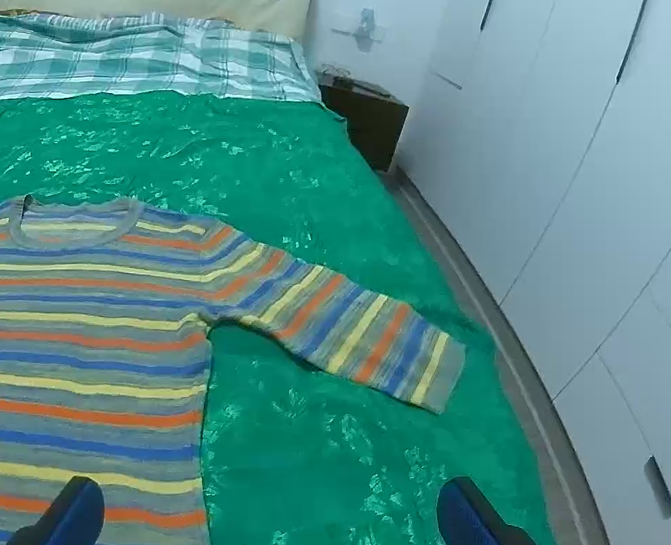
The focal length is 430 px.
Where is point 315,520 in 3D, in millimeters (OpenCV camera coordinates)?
(-10, 172, 263)

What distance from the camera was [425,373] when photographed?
1.306 ft

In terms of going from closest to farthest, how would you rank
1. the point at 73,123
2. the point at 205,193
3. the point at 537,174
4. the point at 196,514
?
the point at 196,514
the point at 205,193
the point at 73,123
the point at 537,174

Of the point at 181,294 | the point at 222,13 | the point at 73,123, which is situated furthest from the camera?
the point at 222,13

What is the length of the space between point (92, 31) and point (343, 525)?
1.69 metres

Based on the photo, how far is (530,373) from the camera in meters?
1.20

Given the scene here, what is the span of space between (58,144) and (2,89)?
0.68 m

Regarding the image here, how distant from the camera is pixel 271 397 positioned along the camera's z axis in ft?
1.12

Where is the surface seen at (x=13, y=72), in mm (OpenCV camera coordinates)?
(-1011, -755, 1020)

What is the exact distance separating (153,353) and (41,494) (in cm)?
15.9

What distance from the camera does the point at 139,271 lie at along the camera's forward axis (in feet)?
1.38

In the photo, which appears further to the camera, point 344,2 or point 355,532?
point 344,2

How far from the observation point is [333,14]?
173.7 cm

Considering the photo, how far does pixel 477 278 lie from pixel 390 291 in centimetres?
114.9

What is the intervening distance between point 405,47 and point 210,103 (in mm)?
1309

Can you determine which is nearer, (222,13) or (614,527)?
(614,527)

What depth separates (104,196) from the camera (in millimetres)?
520

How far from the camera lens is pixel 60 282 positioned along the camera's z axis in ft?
1.22

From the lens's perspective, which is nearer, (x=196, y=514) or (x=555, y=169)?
(x=196, y=514)

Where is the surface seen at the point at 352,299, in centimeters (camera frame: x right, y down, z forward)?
(1.8, 2.8, 44.5)

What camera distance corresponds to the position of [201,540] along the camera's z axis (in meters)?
0.23

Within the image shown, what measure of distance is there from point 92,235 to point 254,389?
0.923 ft

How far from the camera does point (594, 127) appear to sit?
1014mm
